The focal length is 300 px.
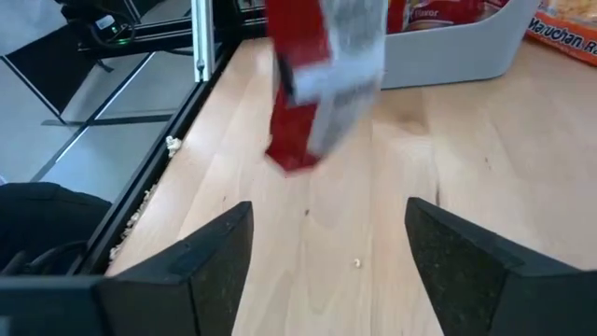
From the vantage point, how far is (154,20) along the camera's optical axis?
49.2 cm

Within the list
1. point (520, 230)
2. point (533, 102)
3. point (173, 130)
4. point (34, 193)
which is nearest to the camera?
point (520, 230)

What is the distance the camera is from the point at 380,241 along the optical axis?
0.621 ft

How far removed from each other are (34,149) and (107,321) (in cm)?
245.1

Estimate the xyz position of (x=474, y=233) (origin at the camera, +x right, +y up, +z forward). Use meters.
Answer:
(0.046, -0.017, 0.079)

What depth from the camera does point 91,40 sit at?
1.554ft

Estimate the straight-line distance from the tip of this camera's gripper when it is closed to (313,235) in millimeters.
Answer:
96

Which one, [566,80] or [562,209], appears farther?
[566,80]

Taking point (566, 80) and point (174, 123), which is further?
point (174, 123)

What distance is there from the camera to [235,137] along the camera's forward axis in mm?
289

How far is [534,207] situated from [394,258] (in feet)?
0.30

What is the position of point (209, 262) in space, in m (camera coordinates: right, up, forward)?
(-0.020, -0.021, 0.068)

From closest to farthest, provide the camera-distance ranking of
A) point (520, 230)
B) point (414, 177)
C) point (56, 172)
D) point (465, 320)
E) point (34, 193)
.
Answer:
point (465, 320)
point (520, 230)
point (414, 177)
point (34, 193)
point (56, 172)

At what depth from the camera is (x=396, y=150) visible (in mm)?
237

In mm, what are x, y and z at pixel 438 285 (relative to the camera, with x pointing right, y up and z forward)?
(40, -33, 85)

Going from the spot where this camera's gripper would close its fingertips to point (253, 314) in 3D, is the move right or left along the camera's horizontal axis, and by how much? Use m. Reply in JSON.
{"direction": "left", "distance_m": 0.037}

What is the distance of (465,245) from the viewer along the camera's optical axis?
0.242ft

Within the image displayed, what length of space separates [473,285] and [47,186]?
0.87 metres

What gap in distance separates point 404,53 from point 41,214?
0.73 meters

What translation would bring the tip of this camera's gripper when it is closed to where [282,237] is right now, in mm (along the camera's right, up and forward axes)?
(-22, -28, 96)

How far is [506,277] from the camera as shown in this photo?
6.1cm

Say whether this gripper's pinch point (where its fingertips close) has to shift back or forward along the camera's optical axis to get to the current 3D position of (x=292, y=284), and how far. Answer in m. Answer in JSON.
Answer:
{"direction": "forward", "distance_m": 0.073}

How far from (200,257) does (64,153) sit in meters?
2.19

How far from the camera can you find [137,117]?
189.0 centimetres

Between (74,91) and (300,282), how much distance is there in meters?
2.65

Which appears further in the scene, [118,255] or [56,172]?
[56,172]

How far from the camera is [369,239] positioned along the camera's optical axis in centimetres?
19.2
